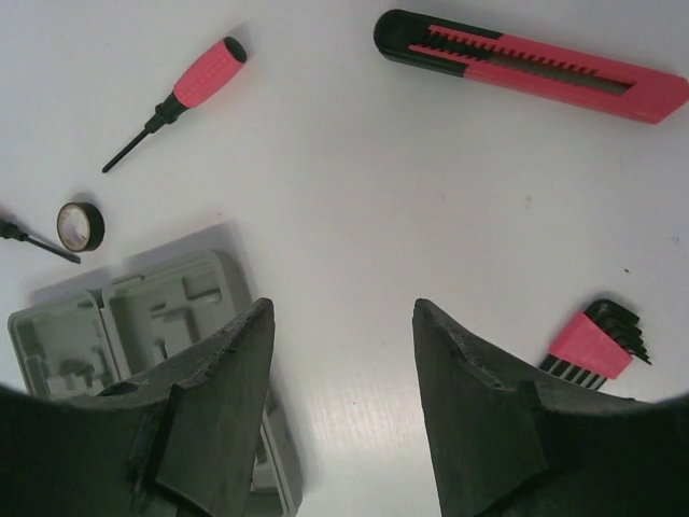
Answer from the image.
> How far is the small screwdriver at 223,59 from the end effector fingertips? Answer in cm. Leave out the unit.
20.3
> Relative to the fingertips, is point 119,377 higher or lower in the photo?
lower
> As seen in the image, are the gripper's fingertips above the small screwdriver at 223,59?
no
